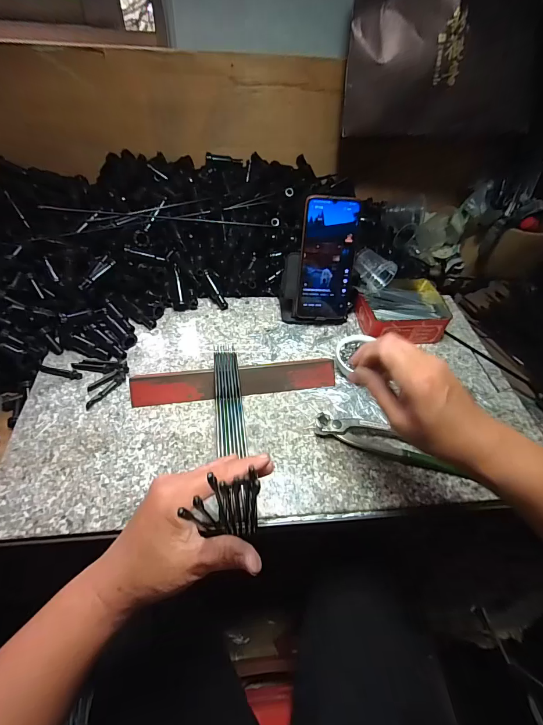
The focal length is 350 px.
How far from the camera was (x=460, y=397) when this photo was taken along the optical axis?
0.268 metres

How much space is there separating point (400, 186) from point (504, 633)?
963mm

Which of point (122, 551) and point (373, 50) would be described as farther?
point (373, 50)

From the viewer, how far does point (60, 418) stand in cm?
41.8

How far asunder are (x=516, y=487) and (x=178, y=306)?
18.59 inches

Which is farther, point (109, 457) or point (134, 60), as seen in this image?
point (134, 60)

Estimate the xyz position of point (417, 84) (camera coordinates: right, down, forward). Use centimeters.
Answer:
(21.8, -41.7, 52.1)

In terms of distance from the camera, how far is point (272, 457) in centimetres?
39.8

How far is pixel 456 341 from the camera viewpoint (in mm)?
548

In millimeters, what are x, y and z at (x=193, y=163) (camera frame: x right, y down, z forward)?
(-146, -370, 648)

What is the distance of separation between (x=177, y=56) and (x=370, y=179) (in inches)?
17.24

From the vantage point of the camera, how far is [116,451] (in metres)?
0.393

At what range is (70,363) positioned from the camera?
0.469 m

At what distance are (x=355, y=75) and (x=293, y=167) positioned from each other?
0.556 ft

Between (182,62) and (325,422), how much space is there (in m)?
0.602

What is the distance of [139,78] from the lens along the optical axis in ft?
1.854

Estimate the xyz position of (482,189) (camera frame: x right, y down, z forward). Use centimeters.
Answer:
(40.5, -33.0, 66.7)

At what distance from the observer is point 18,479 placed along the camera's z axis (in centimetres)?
36.8

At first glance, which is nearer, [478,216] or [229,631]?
[229,631]

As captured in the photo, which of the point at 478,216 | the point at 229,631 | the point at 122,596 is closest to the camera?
the point at 122,596

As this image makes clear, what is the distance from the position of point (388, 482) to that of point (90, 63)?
2.447 ft

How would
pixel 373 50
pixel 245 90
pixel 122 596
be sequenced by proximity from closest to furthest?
pixel 122 596
pixel 373 50
pixel 245 90

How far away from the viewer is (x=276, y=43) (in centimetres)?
59.9
